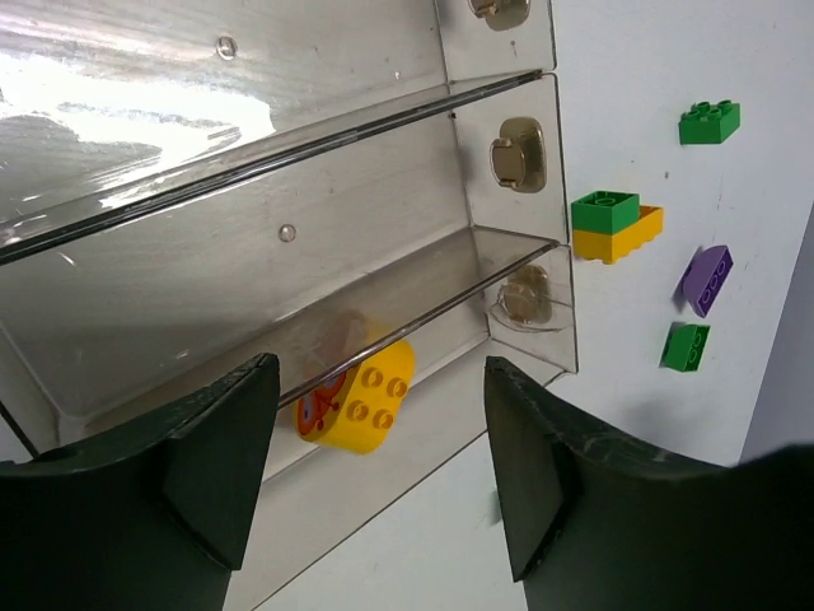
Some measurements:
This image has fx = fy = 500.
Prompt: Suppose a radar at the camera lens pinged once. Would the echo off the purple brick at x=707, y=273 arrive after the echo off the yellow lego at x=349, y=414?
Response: yes

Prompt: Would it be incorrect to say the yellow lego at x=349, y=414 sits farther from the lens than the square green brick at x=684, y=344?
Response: yes

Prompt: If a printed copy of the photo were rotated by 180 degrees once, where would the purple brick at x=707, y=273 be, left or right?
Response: left

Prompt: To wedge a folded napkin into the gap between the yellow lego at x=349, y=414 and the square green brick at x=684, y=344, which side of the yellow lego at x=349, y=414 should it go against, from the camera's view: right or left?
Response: right

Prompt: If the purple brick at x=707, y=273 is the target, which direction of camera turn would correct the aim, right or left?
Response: right

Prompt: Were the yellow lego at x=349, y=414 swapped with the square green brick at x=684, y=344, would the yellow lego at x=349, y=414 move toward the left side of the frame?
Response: no

